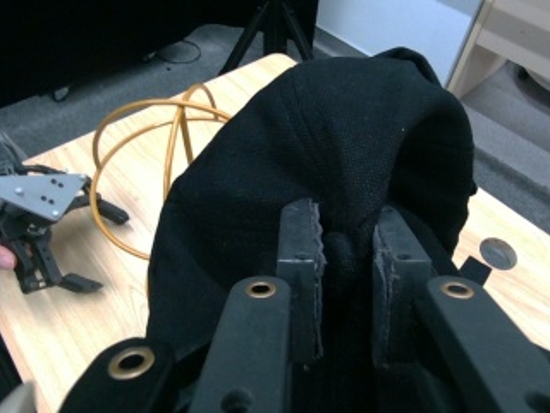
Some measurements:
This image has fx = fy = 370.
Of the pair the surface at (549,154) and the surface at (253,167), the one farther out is the surface at (549,154).
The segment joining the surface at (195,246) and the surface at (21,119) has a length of 1.73 metres.
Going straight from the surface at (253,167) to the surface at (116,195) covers 0.46 metres.
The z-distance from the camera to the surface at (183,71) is 1.80 metres.
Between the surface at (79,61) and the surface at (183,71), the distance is 0.44 metres.
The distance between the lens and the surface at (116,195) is 0.54 metres.
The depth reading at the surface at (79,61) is 1.53 metres.
